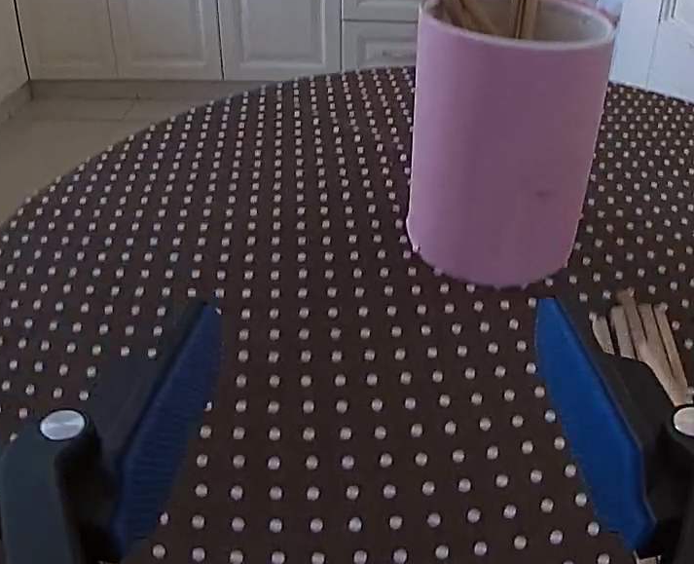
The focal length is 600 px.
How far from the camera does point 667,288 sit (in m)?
0.248

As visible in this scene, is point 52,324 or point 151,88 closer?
point 52,324

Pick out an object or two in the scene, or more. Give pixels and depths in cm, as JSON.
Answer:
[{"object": "pink cylindrical holder", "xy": [507, 146], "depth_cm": 21.2}]

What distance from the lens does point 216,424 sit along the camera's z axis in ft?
0.666

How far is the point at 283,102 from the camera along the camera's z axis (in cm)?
39.4

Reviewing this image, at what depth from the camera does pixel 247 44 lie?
181.8 cm

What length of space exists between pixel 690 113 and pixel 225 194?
0.334m

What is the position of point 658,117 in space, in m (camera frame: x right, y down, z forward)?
(0.222, -0.109, 0.377)

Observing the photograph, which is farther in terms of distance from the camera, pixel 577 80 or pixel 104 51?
pixel 104 51

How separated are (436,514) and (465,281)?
11.1 centimetres

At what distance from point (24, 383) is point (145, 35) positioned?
1899mm

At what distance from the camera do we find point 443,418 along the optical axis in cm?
20.5

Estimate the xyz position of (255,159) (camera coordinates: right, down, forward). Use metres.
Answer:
(-0.053, -0.069, 0.339)

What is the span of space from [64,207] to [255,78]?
171.9 centimetres

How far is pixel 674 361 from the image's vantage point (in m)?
0.211

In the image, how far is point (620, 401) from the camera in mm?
84

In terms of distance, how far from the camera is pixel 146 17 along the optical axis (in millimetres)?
1773

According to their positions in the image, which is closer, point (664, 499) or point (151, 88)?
point (664, 499)
